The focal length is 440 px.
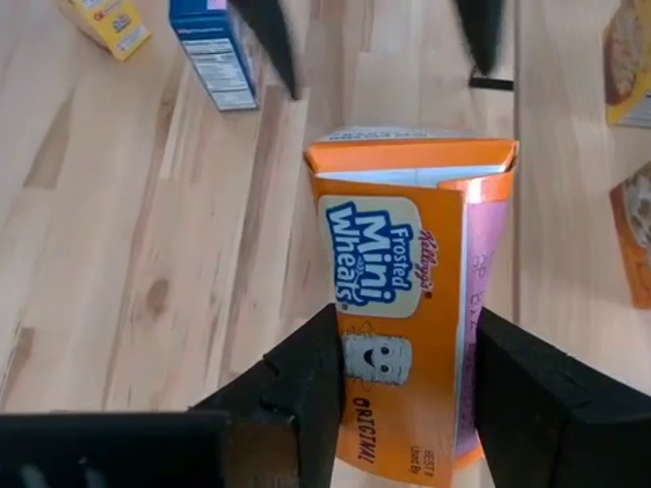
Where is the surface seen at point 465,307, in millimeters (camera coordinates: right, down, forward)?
(26, 12, 81)

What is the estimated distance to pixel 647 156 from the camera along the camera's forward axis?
251 mm

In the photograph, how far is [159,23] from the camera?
48.1 centimetres

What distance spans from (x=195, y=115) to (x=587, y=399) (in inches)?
17.68

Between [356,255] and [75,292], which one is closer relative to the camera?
[356,255]

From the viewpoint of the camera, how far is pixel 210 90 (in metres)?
0.412

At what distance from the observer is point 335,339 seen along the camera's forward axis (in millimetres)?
87

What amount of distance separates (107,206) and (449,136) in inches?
16.28

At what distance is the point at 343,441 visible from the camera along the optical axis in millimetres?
96

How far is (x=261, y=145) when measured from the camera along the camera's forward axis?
43.6cm

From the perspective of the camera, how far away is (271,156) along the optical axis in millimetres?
432

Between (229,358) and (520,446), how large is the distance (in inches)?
13.37

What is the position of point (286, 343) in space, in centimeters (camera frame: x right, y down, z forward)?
(-0.7, 1.8, 8.2)

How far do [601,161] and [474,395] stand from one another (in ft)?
0.748

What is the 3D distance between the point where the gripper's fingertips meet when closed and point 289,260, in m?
0.300

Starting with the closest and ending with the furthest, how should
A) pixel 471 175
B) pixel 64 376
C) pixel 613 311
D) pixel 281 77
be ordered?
pixel 471 175
pixel 281 77
pixel 613 311
pixel 64 376

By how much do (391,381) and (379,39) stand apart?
44.6 centimetres

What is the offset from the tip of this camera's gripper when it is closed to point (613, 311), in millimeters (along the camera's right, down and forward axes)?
(139, 19, 122)

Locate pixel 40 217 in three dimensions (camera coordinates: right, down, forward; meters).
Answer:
(-0.263, -0.025, 0.430)

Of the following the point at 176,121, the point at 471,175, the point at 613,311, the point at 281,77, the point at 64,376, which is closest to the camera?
the point at 471,175

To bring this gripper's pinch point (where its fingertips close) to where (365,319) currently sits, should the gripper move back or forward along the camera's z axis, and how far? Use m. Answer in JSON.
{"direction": "back", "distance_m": 0.022}

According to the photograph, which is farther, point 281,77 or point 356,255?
point 281,77

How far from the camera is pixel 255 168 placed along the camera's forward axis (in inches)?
16.90

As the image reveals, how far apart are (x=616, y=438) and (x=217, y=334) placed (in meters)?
0.370

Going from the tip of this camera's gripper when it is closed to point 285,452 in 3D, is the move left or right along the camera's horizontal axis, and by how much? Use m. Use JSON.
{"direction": "left", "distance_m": 0.025}

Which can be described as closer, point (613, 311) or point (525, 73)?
point (613, 311)

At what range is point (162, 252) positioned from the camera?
1.355 feet
